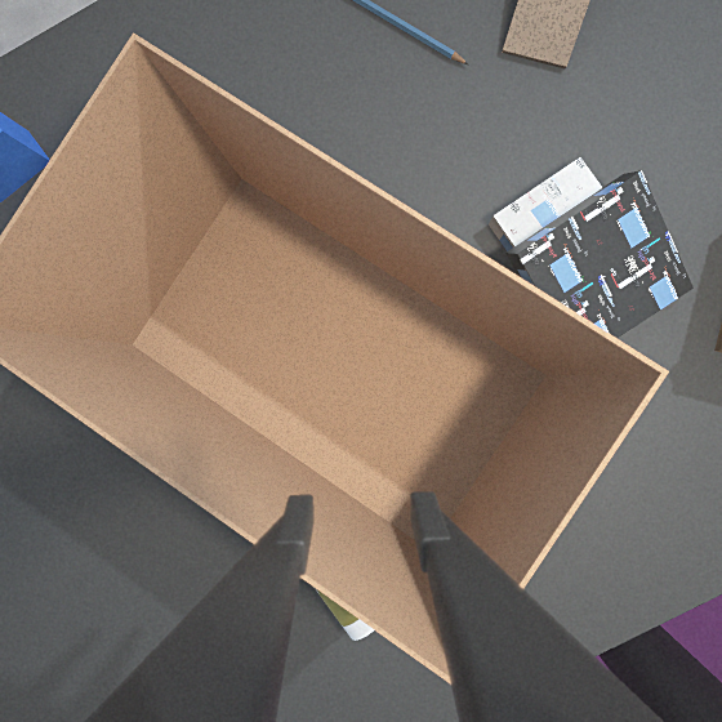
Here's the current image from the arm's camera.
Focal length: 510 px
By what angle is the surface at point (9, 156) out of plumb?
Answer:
Around 0 degrees.
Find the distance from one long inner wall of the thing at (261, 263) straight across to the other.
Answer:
Around 19.9 cm.
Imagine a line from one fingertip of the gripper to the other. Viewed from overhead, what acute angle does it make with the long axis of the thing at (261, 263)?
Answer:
Around 35 degrees.
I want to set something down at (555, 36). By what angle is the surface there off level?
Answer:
Around 17 degrees.
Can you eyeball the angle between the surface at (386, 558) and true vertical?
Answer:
Around 0 degrees.
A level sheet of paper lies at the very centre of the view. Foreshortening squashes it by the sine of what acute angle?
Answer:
Around 86 degrees.
